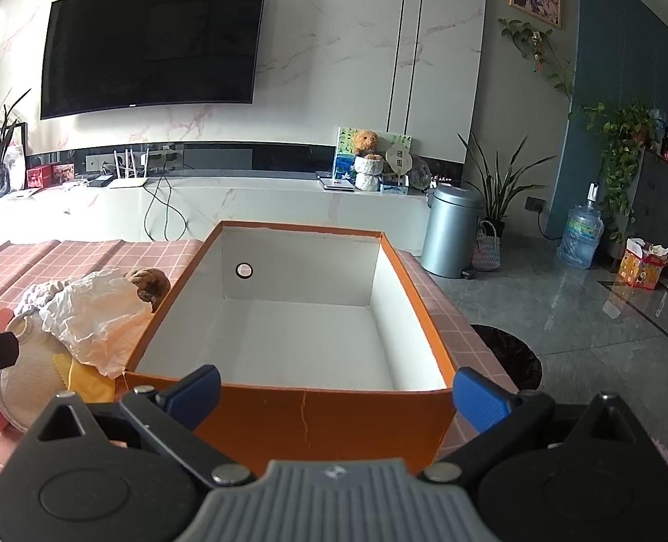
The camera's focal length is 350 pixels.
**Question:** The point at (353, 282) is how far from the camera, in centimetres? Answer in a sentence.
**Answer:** The point at (353, 282) appears at a camera distance of 48.7 centimetres.

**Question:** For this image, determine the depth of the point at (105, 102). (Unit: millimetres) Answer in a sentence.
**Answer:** Relative to the camera, the point at (105, 102) sits at a depth of 1361 millimetres.

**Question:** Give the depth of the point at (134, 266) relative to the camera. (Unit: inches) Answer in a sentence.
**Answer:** The camera sees the point at (134, 266) at a depth of 21.6 inches.

